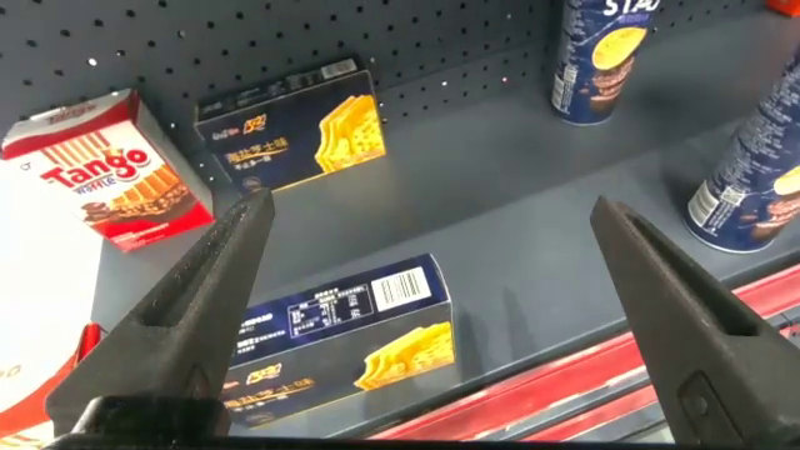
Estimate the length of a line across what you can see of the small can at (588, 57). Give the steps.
Actual span ≈ 6.9 cm
Edge pixels: (559, 54), (633, 64)
Span in pixels = √((633 - 559)² + (64 - 54)²) = 75 px
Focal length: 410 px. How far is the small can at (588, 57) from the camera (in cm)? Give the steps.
Distance = focal length × actual span / span in pixels = 410 × 6.9 / 75 = 37.7 cm
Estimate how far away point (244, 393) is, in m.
0.240
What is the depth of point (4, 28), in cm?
28.1
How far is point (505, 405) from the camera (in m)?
0.309
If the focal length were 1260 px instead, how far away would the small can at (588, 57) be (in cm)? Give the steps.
Distance = focal length × actual span / span in pixels = 1260 × 6.9 / 75 = 115.9 cm
